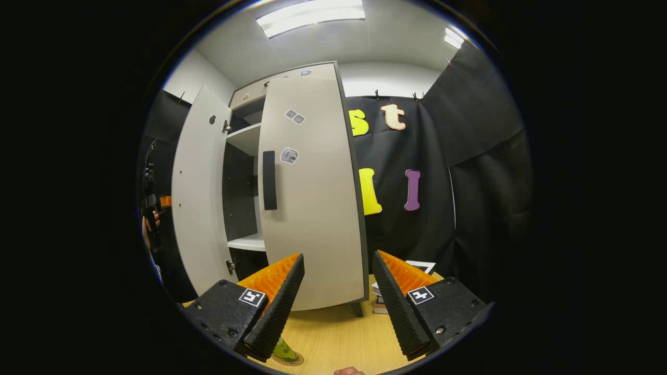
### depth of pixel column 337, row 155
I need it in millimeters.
354

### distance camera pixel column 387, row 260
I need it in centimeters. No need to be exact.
12

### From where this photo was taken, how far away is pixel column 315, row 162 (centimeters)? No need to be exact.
34

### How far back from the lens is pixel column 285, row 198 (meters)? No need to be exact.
0.33

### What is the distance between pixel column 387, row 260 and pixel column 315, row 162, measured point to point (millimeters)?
283

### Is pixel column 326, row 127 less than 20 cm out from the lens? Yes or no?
no

